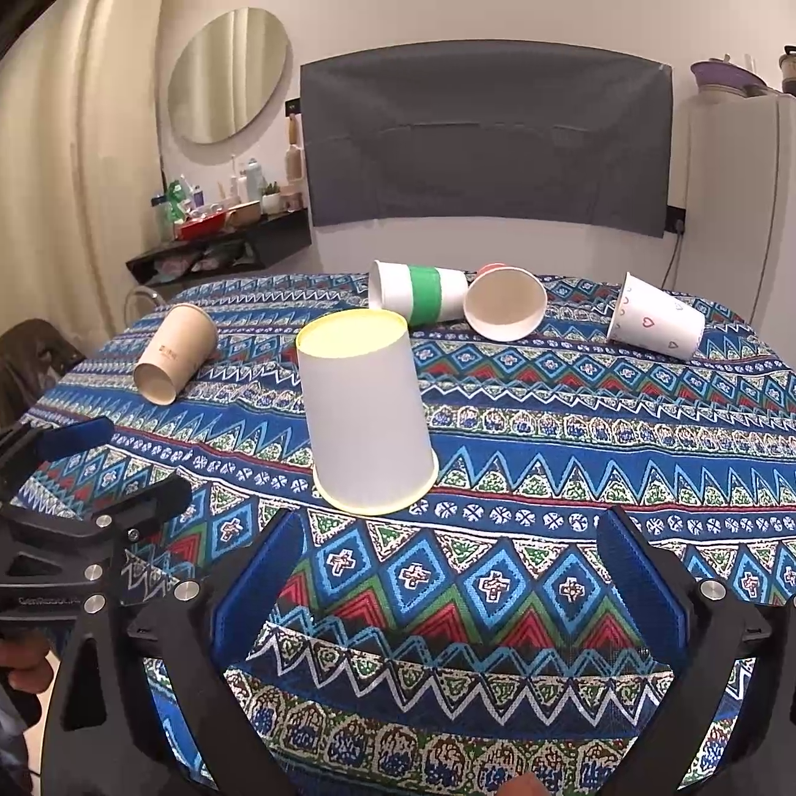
Side to side, the width of the white printed cup located at (505, 302) is about 3.0 inches.
As the crow flies, the beige printed cup located at (185, 338) to the white printed cup located at (505, 302) is 12.1 inches.
